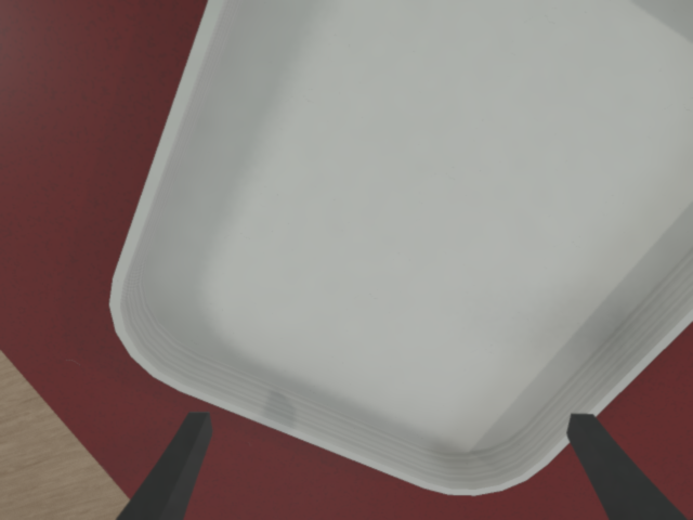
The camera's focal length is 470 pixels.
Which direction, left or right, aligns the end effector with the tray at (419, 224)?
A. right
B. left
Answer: A. right
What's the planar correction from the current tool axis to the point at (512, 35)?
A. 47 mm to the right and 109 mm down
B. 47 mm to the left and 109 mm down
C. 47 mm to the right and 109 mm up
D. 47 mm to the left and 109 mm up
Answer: C. 47 mm to the right and 109 mm up
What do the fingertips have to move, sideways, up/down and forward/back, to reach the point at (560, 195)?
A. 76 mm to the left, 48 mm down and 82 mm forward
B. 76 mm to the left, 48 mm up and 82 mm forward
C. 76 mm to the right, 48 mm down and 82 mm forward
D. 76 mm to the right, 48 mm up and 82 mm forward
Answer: D. 76 mm to the right, 48 mm up and 82 mm forward
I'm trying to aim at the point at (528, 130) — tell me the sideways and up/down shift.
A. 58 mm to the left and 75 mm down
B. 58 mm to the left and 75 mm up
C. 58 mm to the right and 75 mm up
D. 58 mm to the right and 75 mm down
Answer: C. 58 mm to the right and 75 mm up
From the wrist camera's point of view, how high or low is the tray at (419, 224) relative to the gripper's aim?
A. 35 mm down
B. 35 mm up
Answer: B. 35 mm up
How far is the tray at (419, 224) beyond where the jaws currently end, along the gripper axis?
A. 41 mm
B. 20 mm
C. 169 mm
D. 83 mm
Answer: D. 83 mm
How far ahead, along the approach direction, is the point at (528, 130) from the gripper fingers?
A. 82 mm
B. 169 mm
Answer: A. 82 mm
